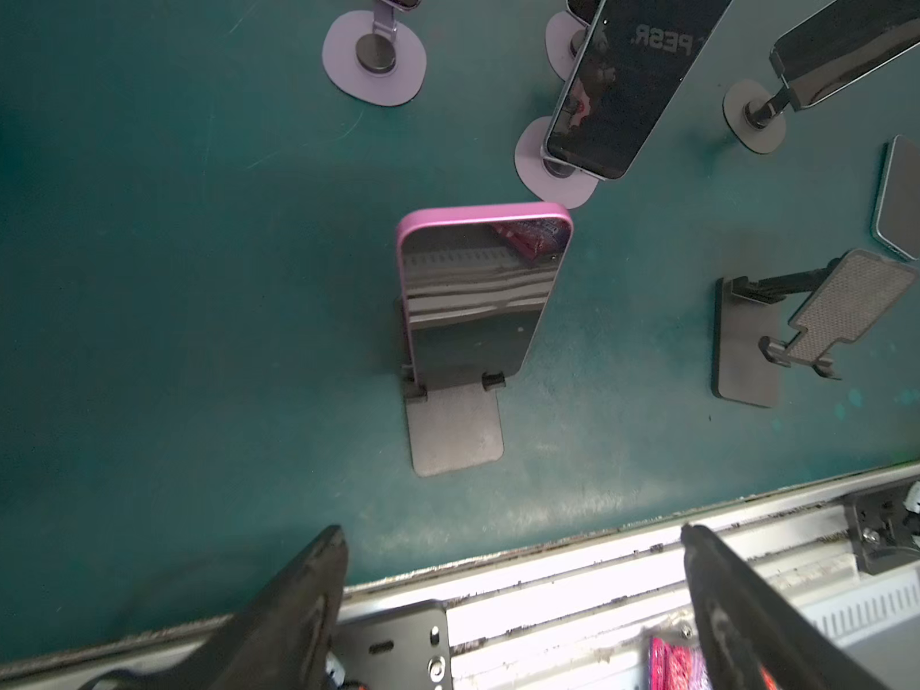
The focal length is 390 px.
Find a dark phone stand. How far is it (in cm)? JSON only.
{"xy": [375, 56], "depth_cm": 32.4}
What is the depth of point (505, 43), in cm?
36.6
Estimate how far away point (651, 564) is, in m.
0.32
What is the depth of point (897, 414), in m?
0.42
